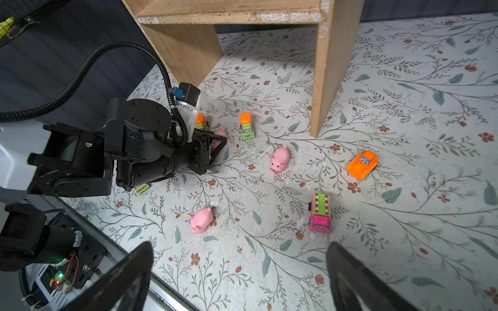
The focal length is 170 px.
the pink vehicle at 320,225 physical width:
2.6cm.
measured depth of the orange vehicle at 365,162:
27.4cm.
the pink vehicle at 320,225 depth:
25.2cm.
